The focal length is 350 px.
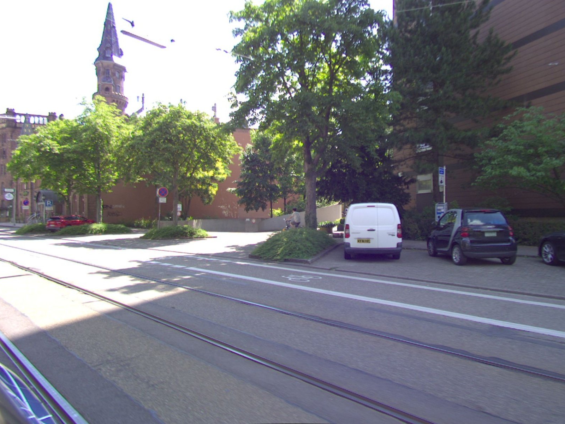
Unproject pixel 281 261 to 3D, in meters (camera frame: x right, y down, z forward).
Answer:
(-0.01, 1.47, 10.82)

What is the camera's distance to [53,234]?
28.9 meters

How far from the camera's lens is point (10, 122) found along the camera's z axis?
7593 cm

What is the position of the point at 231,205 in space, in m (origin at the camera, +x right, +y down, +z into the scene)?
(-6.68, -0.87, 46.24)

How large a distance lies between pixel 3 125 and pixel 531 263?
96.5m

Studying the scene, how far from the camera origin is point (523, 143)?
1228 cm

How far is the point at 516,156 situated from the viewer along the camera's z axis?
1225 cm

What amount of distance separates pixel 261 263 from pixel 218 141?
14032 millimetres

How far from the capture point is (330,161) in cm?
1426

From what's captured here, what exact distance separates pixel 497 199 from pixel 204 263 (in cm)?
1548

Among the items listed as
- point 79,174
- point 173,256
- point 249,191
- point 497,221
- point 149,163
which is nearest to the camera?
point 497,221

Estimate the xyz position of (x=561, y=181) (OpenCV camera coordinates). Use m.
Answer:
(9.82, -1.06, 12.02)

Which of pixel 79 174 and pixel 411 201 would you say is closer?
pixel 411 201

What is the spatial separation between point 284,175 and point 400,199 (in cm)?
1836

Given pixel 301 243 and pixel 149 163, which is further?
pixel 149 163

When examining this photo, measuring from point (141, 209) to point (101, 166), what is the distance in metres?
9.88

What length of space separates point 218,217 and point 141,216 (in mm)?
9074

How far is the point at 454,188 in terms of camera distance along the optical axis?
68.9 feet

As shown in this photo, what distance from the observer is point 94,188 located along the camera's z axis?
102ft

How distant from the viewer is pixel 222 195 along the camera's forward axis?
150ft

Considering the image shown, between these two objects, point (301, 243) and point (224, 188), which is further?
point (224, 188)

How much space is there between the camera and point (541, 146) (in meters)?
11.8

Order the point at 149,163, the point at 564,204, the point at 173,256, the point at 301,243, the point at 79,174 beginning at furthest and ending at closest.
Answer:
the point at 79,174 > the point at 149,163 > the point at 564,204 > the point at 173,256 > the point at 301,243
